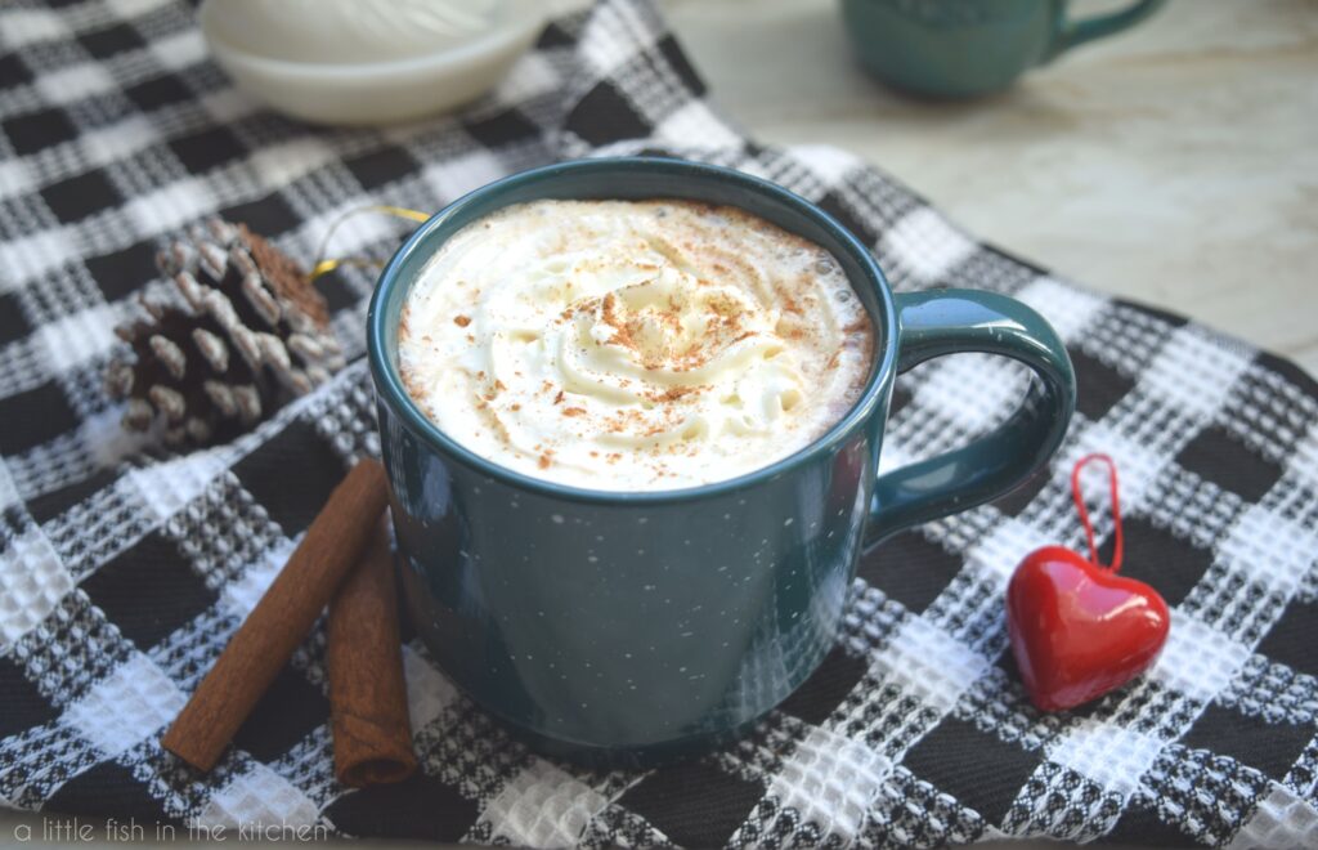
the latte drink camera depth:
0.36 m
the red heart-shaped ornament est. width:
0.03 m
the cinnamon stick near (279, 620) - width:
0.01 m
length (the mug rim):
0.09 m
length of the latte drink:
0.08 m
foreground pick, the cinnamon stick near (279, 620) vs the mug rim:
The mug rim
